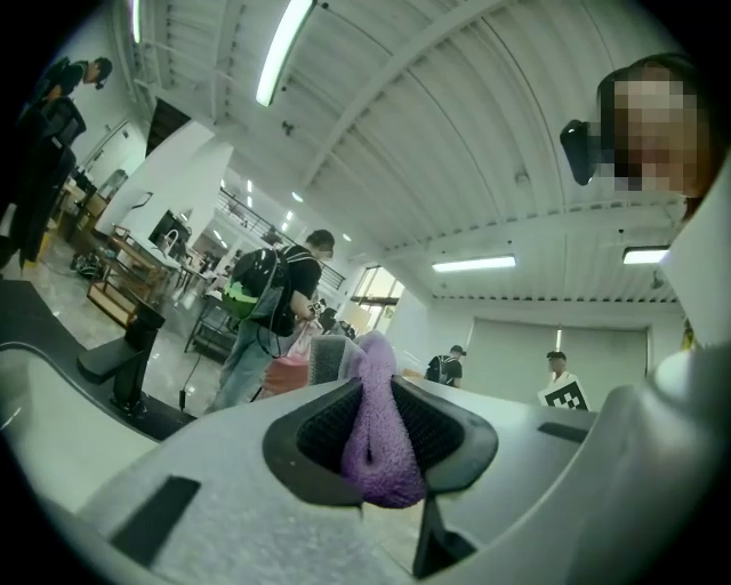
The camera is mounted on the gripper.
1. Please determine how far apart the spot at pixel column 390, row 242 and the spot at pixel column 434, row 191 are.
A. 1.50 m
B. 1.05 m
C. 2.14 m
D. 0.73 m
A
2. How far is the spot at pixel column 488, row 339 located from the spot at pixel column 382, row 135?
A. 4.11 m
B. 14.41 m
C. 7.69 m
A
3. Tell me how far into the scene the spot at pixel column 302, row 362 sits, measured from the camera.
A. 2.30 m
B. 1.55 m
B
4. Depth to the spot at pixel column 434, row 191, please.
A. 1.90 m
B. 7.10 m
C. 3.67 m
A
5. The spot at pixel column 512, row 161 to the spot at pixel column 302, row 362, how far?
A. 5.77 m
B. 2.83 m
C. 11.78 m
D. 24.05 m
B
